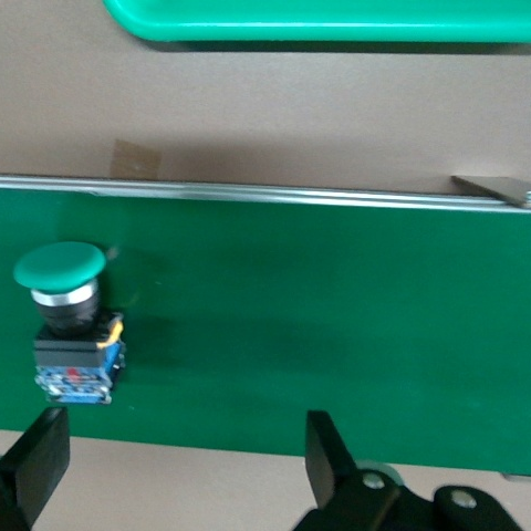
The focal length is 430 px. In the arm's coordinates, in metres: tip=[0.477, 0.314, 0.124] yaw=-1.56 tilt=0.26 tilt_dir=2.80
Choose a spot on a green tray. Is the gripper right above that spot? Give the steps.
Green tray: at (414, 21)
Spot straight below the gripper: (208, 343)
Error right in the image: about 0.096 m
Error up in the image: about 0.151 m
Image right, in the arm's axes = (cos(yaw), sin(yaw)) = (cos(-1.56), sin(-1.56)) = (0.011, -1.000)
Image up, in the arm's axes = (-sin(yaw), cos(yaw)) = (1.000, 0.011)
Move = error right * image right + error up * image up = 0.096 * (0.011, -1.000) + 0.151 * (1.000, 0.011) = (0.152, -0.094) m
Goal = tip + move = (0.477, 0.314) + (0.152, -0.094) = (0.629, 0.220) m
Length of the move = sqrt(0.152^2 + (-0.094)^2) = 0.179 m
Lined up (within 0.02 m)? 0.179 >= 0.02, so no
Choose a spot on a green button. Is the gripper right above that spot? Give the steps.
Green button: at (55, 268)
Spot straight below the gripper: (208, 343)
Error right in the image: about -0.063 m
Error up in the image: about 0.048 m
Image right, in the arm's axes = (cos(yaw), sin(yaw)) = (cos(-1.56), sin(-1.56)) = (0.011, -1.000)
Image up, in the arm's axes = (-sin(yaw), cos(yaw)) = (1.000, 0.011)
Move = error right * image right + error up * image up = -0.063 * (0.011, -1.000) + 0.048 * (1.000, 0.011) = (0.047, 0.064) m
Goal = tip + move = (0.477, 0.314) + (0.047, 0.064) = (0.524, 0.378) m
Length of the move = sqrt(0.047^2 + 0.064^2) = 0.079 m
Lined up (within 0.02 m)? 0.079 >= 0.02, so no
